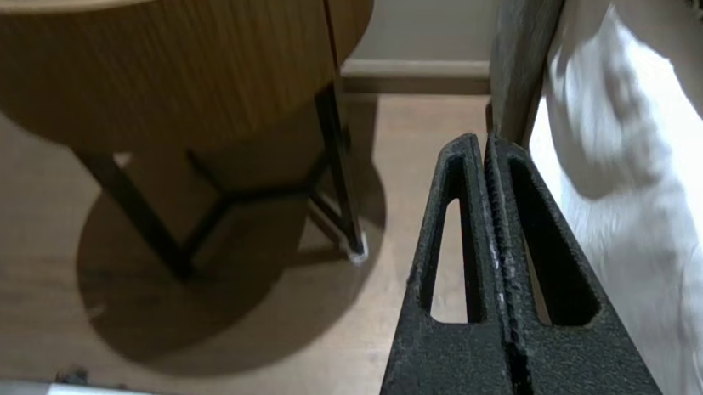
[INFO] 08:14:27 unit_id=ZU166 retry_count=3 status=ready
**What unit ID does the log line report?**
The log line reports the unit ID ZU166.

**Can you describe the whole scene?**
A round wooden table with dark metal legs stands on a light brown floor and casts a shadow on it. White fabric hangs along the right side, and a pale wall with a baseboard is at the back. Black gripper fingers with triangular openings reach up from the bottom.

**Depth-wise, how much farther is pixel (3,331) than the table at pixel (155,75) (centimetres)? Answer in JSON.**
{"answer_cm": 49.0}

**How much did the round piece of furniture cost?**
Can't tell from the photo

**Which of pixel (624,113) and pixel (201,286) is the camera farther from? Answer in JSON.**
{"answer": "pixel (201,286)"}

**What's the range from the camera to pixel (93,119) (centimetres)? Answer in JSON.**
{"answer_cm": 46.4}

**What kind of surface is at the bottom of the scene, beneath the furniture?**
A light brown floor

